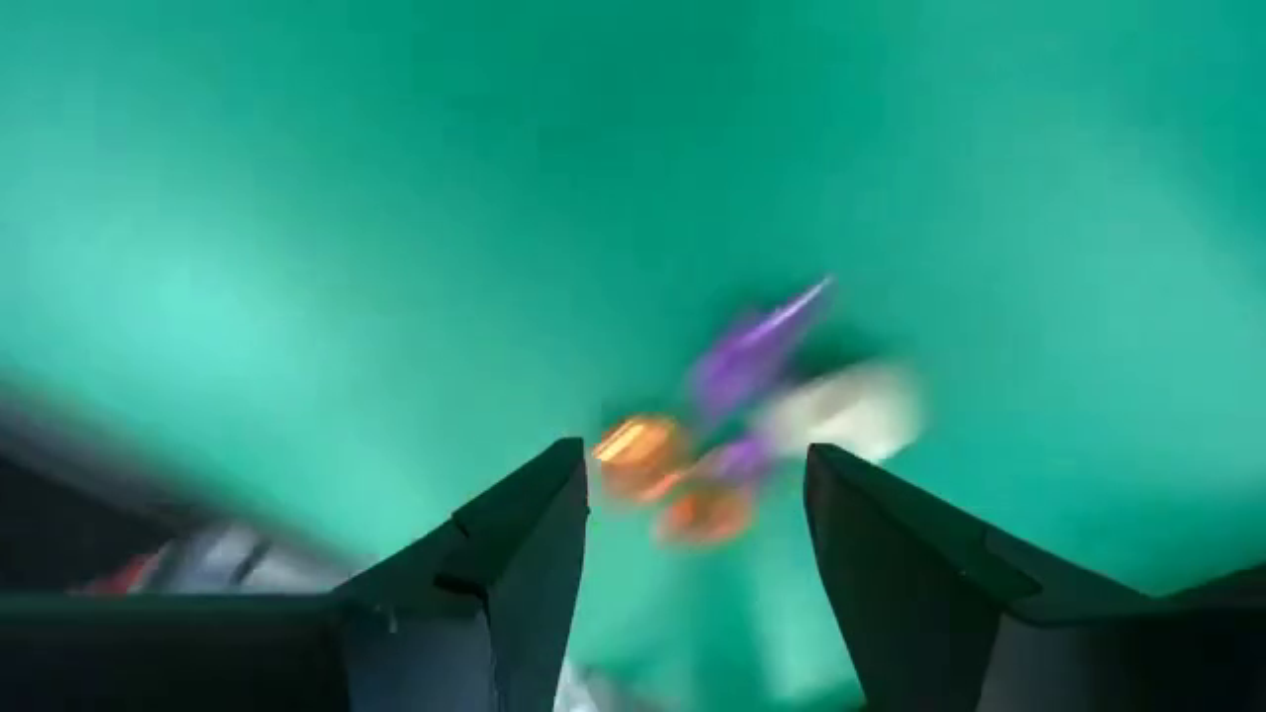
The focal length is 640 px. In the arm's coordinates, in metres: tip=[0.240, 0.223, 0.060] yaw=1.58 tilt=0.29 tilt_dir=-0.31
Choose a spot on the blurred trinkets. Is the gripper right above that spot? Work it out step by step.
Blurred trinkets: pixel (742, 424)
Where the gripper would land: (706, 315)
Gap right in the image: about 0.012 m
Gap up in the image: about -0.034 m
Image right, in the arm's axes = (cos(yaw), sin(yaw)) = (cos(1.58), sin(1.58)) = (-0.009, 1.000)
Image up, in the arm's axes = (-sin(yaw), cos(yaw)) = (-1.000, -0.009)
Move = gap right * image right + gap up * image up = 0.012 * (-0.009, 1.000) + (-0.034) * (-1.000, -0.009) = (0.034, 0.012) m
Goal = tip + move = (0.240, 0.223) + (0.034, 0.012) = (0.274, 0.235) m
Distance to move = sqrt(0.034^2 + 0.012^2) = 0.036 m
Lined up (within 0.02 m)? 0.036 >= 0.02, so no
